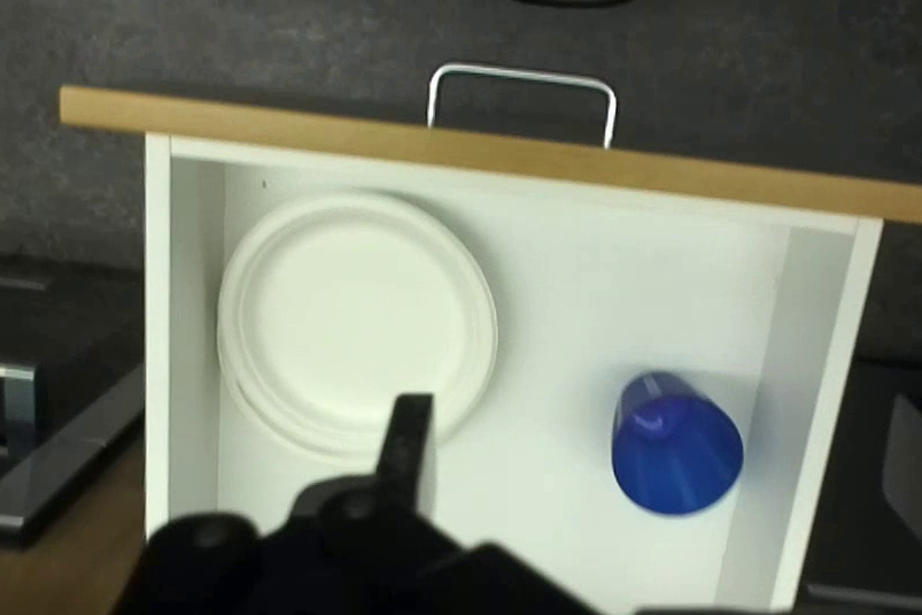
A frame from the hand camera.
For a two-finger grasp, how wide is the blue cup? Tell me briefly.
roughly 7.9 centimeters
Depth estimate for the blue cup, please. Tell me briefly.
The blue cup sits about 49.4 centimeters away.
